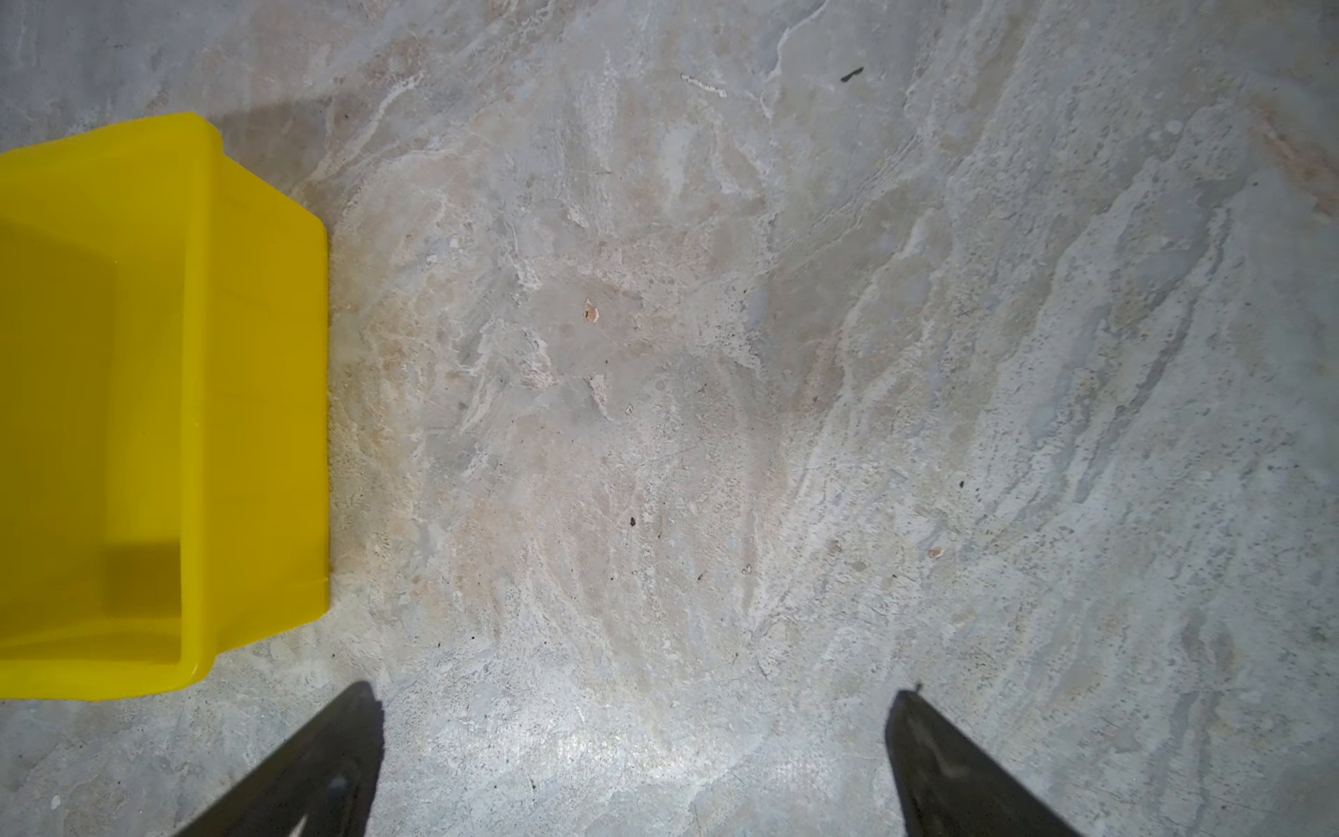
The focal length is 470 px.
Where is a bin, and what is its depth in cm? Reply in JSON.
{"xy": [260, 405], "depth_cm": 23.4}
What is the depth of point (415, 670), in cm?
25.7
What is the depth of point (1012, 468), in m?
0.21
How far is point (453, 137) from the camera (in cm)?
27.6
